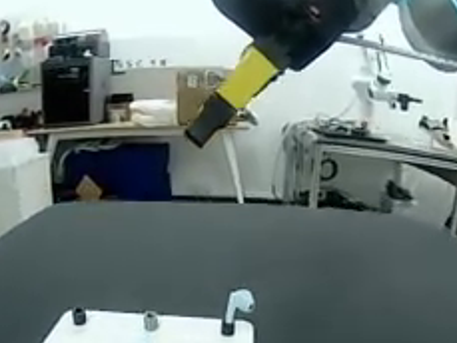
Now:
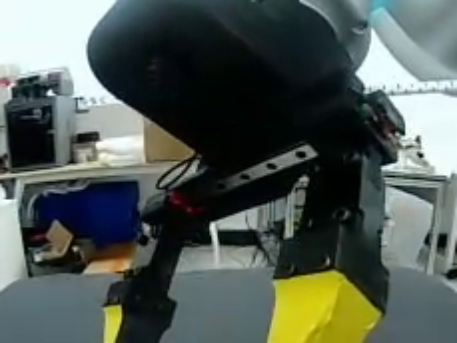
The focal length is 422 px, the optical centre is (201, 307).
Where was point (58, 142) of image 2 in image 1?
[93, 101]
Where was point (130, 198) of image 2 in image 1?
[161, 159]
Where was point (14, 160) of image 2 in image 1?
[48, 117]
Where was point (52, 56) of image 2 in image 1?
[91, 19]
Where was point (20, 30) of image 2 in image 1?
out of view
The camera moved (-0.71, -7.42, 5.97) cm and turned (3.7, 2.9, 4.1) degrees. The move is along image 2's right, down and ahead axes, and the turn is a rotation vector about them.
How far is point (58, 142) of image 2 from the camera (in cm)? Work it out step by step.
Same point in image 1: (93, 101)
Lens distortion: too large to triangulate
Depth by eye ~ 241.2 cm
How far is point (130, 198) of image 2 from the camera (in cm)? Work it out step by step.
Same point in image 1: (161, 159)
Lens distortion: too large to triangulate
Depth by eye ~ 269.0 cm
